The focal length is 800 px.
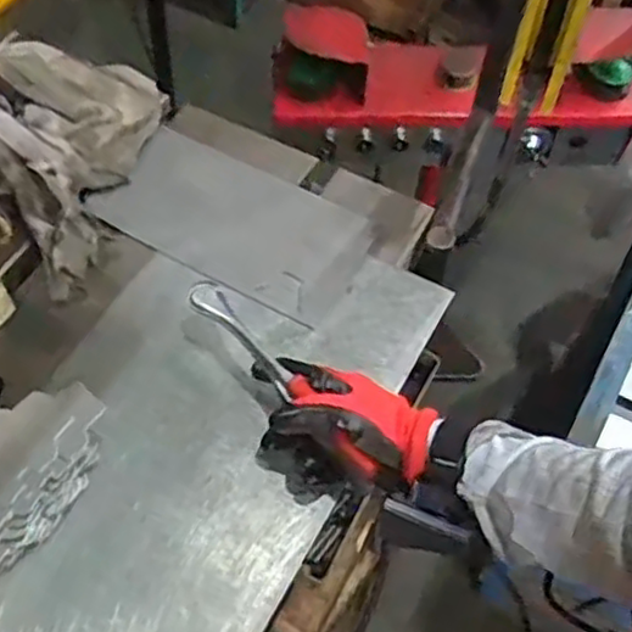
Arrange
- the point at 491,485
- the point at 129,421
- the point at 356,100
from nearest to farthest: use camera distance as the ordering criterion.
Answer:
the point at 491,485 → the point at 129,421 → the point at 356,100

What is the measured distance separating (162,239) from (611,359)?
69.1 cm

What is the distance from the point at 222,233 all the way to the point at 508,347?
4.196ft

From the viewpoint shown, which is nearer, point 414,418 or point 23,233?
point 414,418

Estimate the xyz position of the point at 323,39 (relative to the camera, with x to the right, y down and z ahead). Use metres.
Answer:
(0.010, -0.394, 1.160)

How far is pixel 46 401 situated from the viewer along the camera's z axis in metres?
0.606

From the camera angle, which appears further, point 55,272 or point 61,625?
point 55,272

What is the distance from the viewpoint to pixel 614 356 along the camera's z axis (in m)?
1.131

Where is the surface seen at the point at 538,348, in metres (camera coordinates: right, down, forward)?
(0.536, 0.080, 1.934)

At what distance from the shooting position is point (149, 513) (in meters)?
0.608

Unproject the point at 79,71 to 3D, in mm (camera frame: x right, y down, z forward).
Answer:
(-241, -249, 823)

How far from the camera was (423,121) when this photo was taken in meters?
1.259

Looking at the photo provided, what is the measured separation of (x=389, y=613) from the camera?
1.567m

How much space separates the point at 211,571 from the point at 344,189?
40.8 cm

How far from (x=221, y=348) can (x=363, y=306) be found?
0.450 feet

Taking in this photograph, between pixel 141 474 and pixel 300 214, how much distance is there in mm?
300

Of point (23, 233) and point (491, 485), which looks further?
point (23, 233)

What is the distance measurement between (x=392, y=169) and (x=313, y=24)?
308 mm

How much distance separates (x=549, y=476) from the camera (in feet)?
1.632

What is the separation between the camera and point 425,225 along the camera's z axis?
30.67 inches

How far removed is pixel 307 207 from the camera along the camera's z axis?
0.790m

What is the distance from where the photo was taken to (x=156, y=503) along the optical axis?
613 millimetres

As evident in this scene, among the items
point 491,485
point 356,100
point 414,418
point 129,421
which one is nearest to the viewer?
point 491,485
